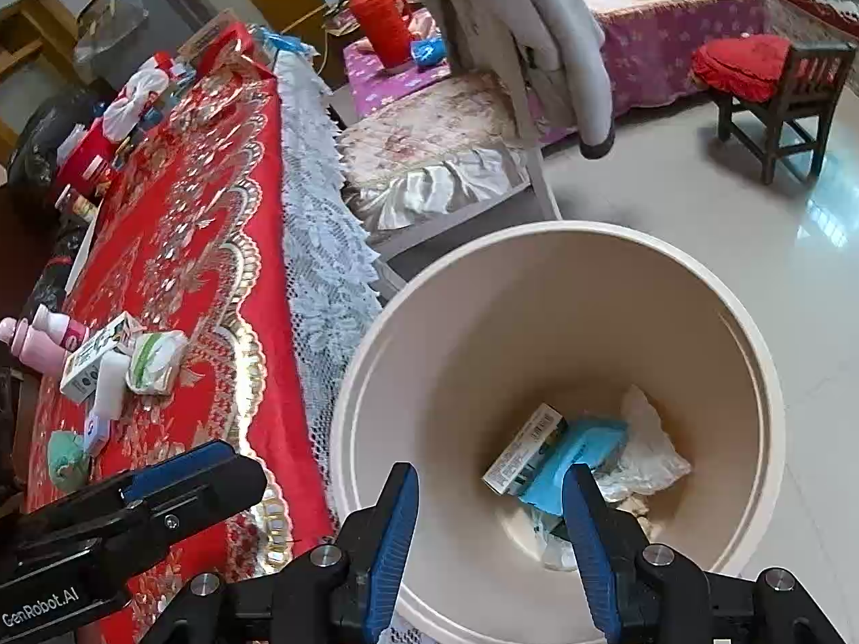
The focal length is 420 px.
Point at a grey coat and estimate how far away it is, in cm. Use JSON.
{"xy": [535, 24], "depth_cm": 42.0}
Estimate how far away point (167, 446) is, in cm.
25.3
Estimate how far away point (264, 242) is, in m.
0.318
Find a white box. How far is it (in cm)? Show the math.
Position in the image: (524, 448)
Endpoints: (496, 492), (559, 412)
Size in pixels = sqrt((559 - 496)^2 + (492 - 412)^2) = 102 px
True size ≈ 10.5 cm
Distance = focal length * true size / size in pixels = 420 * 10.5 / 102 = 43.2 cm
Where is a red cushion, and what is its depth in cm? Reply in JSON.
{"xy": [739, 66], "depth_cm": 73.1}
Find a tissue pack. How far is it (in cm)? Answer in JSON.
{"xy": [154, 360], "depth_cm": 26.5}
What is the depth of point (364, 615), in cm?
6.5
